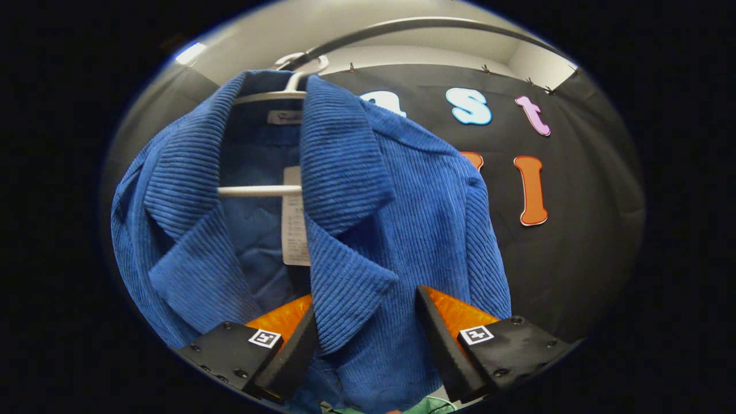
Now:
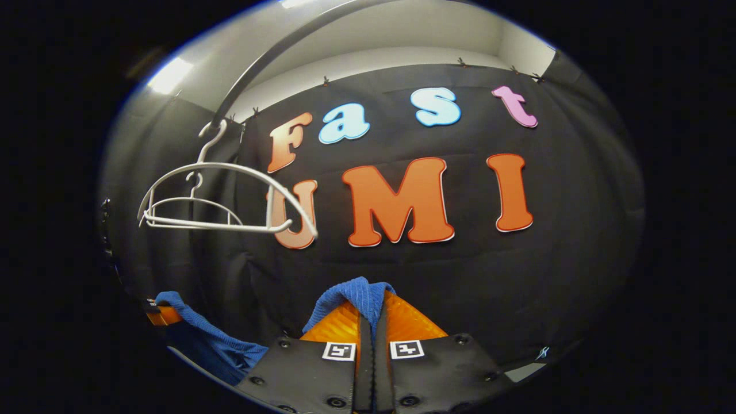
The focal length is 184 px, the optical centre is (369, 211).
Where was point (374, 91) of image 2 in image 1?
[407, 83]
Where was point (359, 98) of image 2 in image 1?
[391, 88]
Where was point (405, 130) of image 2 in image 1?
[442, 124]
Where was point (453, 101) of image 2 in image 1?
[484, 104]
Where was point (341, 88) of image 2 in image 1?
[371, 76]
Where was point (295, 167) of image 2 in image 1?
hidden
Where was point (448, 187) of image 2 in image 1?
[484, 181]
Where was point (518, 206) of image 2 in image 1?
[537, 203]
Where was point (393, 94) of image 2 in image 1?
[427, 89]
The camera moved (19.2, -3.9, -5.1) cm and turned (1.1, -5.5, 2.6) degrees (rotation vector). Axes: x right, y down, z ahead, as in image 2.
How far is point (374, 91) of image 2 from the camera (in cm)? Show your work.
Match in image 1: (407, 83)
Lens distortion: too large to triangulate
Depth ≈ 70.4 cm
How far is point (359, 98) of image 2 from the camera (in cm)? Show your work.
Match in image 1: (391, 88)
Lens distortion: too large to triangulate
Depth ≈ 72.2 cm
